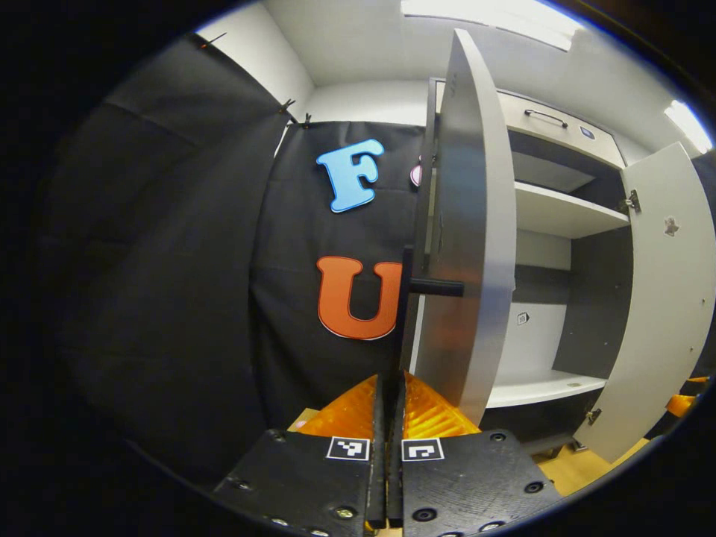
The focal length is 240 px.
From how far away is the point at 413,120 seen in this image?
0.83m

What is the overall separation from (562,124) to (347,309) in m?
0.84

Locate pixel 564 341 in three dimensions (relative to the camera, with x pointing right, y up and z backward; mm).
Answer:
(600, -253, -478)

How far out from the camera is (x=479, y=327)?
95mm

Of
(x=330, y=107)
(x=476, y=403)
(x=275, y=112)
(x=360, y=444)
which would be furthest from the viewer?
(x=330, y=107)

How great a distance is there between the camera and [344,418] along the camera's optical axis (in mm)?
81

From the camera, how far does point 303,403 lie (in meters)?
0.72

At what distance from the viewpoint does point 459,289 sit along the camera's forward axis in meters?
0.12

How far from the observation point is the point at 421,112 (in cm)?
82.5

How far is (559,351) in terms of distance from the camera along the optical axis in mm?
494

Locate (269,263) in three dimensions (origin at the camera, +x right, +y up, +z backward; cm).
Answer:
(-29.3, 1.8, -74.9)

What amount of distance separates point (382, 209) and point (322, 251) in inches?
10.24

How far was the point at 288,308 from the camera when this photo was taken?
743mm

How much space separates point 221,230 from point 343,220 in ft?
1.30

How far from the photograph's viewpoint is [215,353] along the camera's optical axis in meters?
0.53

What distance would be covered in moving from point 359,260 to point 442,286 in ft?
2.16

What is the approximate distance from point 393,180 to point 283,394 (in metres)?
0.95

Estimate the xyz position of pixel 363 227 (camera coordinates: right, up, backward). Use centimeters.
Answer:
(1.6, 15.4, -78.8)

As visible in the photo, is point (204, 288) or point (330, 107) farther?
point (330, 107)

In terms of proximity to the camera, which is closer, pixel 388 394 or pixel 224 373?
pixel 388 394

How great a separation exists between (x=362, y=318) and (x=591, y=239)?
0.75 metres

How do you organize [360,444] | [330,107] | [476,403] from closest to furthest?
[360,444]
[476,403]
[330,107]
